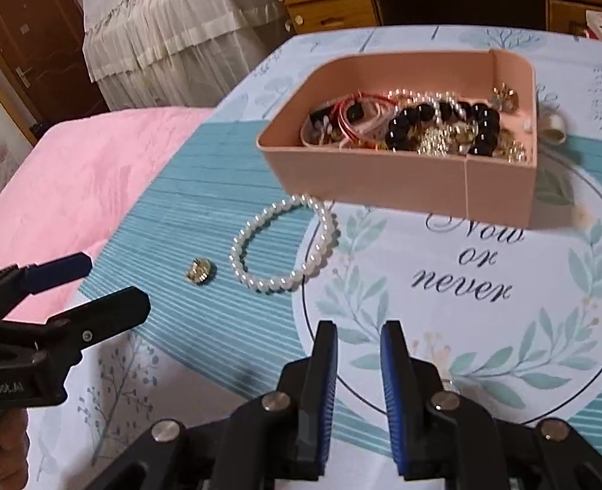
> Is it the case that the spot at (x=321, y=17) is closer to the camera than the spot at (x=104, y=174)?
nope
> Distance of the spot at (x=459, y=407) from camera < 40 millimetres?
nope
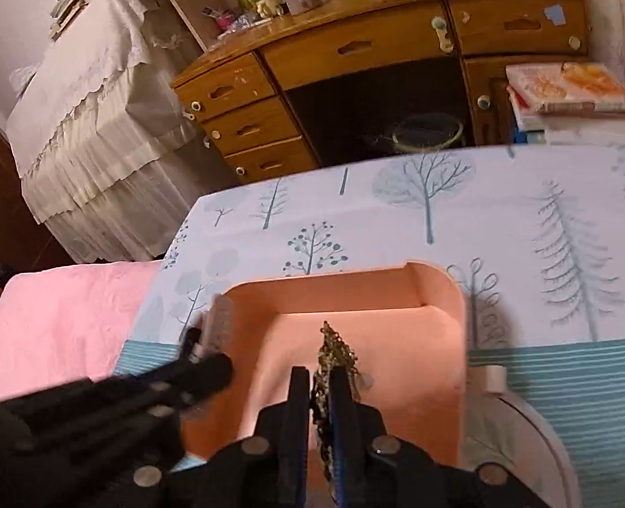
> Is it the case that the spot at (x=471, y=448) is closer to the camera than the spot at (x=434, y=174)?
yep
> Distance of the spot at (x=517, y=313) from camera < 320 millimetres?
yep
